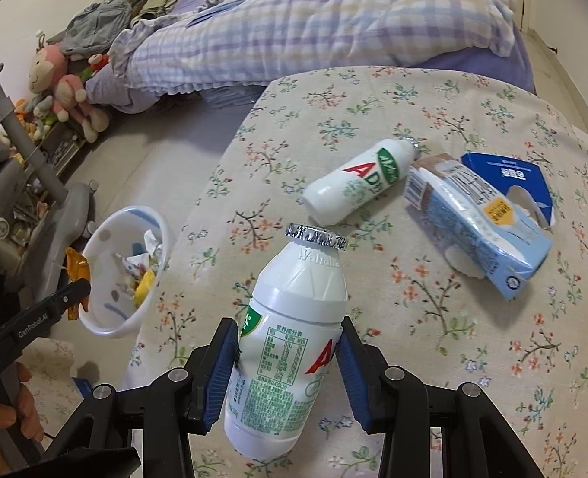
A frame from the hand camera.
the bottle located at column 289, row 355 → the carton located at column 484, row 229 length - 141 millimetres.
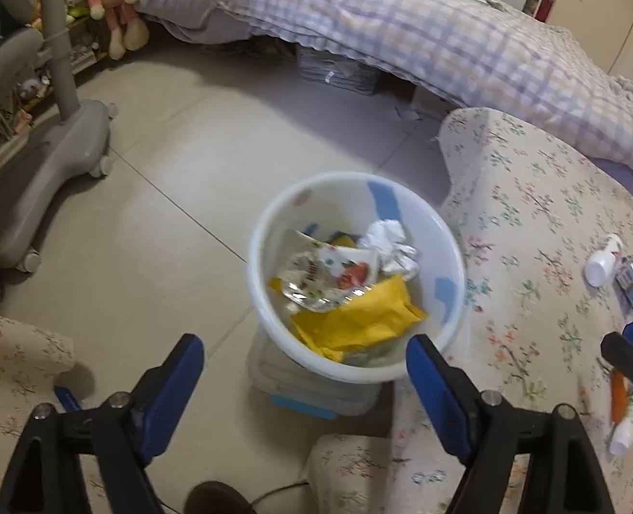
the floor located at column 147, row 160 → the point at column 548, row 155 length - 857 millimetres.
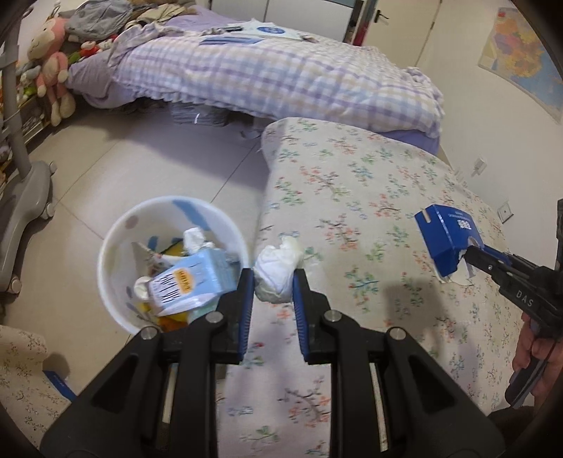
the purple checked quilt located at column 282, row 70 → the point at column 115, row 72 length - 675 millimetres.
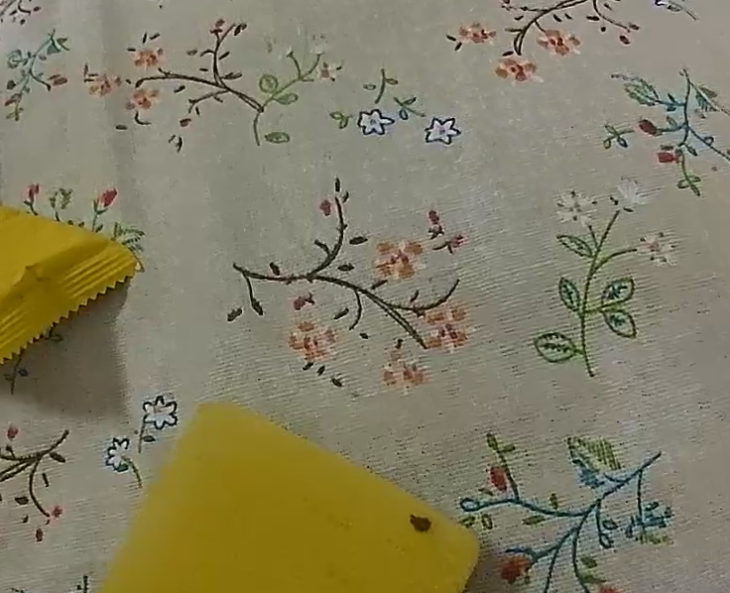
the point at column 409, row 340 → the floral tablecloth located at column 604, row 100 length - 87 millimetres.
